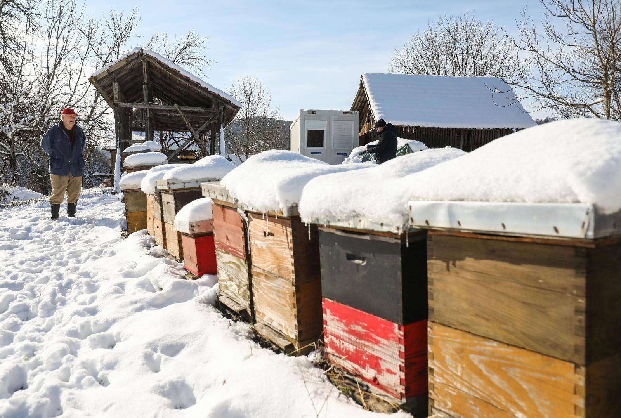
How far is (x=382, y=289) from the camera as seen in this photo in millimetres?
1771

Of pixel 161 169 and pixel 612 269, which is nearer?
pixel 612 269

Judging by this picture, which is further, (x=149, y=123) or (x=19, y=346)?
(x=149, y=123)

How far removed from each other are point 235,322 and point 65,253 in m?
4.00

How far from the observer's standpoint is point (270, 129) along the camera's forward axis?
46.2 metres

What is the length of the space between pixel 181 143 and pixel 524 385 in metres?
33.0

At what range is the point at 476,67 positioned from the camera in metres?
36.2

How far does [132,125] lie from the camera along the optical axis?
15.9m

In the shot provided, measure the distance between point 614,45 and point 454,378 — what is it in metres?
12.2

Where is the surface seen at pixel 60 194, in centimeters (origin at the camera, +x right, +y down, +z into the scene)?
(-524, -31, 766)

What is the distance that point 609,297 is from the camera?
118 cm

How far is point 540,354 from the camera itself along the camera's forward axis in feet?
4.08

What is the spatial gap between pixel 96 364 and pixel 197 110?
11.6 m

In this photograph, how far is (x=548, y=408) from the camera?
1.23 m

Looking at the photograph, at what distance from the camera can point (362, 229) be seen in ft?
5.90

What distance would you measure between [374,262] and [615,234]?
3.11ft

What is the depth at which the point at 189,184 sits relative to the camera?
4.46 metres

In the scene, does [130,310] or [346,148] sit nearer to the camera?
[130,310]

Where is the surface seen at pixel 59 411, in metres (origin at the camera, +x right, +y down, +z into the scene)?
(-1.48, 1.20, 2.16)

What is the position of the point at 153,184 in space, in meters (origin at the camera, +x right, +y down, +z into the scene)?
(-2.17, -0.34, 5.05)

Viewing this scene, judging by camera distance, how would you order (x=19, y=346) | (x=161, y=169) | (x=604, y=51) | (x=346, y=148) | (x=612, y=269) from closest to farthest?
1. (x=612, y=269)
2. (x=19, y=346)
3. (x=161, y=169)
4. (x=604, y=51)
5. (x=346, y=148)

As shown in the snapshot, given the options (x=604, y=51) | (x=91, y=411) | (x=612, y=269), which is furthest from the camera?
(x=604, y=51)

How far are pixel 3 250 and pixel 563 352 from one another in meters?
7.29
